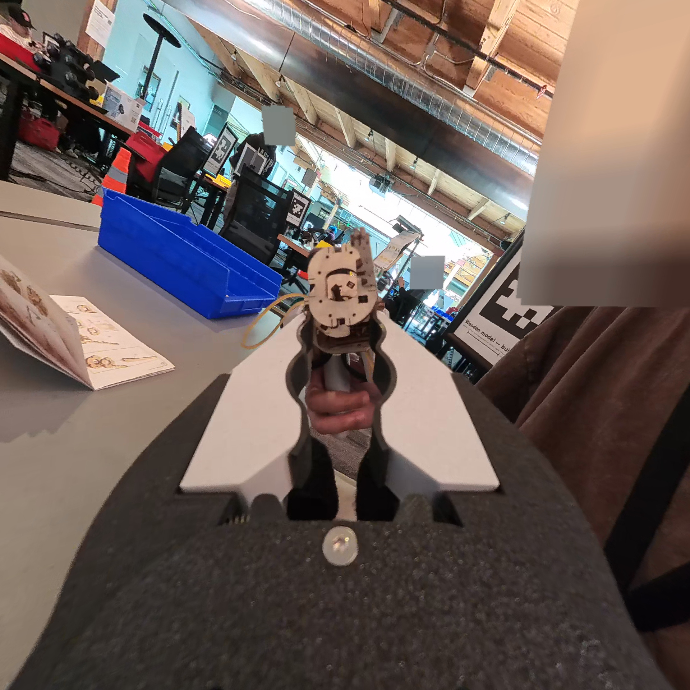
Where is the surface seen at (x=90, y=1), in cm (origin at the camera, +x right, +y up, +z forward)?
(-334.5, 451.1, 380.3)

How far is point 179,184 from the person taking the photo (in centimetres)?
260.2

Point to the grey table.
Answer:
(56, 467)

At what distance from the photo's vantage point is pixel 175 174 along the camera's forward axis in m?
2.484

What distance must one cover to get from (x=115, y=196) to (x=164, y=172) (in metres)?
2.381

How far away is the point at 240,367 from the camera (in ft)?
0.320

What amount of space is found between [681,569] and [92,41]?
694.6 centimetres

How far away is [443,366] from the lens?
0.098 metres

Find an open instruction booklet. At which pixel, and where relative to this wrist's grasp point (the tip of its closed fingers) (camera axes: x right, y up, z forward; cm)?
[74,336], offset (-21.2, -0.8, 7.4)

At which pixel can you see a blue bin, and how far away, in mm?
(179, 257), 499 mm

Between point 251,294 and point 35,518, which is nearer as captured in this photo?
point 35,518

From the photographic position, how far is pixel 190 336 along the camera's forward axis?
44.0 cm

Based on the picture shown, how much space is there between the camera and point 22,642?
135 millimetres

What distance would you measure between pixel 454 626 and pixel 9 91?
3.343m

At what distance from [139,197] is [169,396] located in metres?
2.867

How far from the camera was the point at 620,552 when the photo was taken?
6.47 inches

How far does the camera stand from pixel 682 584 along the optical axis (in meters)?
0.146

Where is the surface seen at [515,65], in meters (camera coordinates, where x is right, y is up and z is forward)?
(1.797, 2.940, 3.050)

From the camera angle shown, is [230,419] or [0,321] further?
[0,321]

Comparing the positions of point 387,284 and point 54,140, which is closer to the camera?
point 387,284
